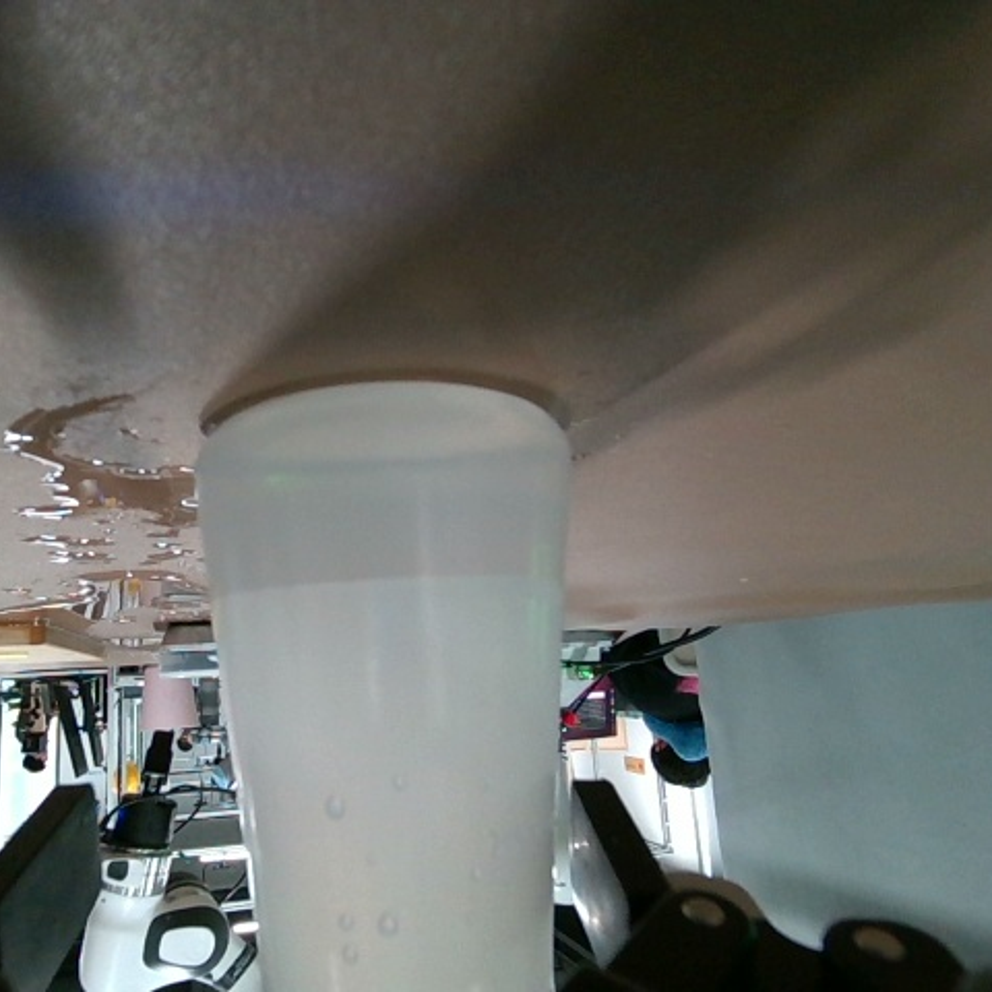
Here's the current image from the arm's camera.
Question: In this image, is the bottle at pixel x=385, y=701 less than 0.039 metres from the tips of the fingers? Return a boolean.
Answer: False

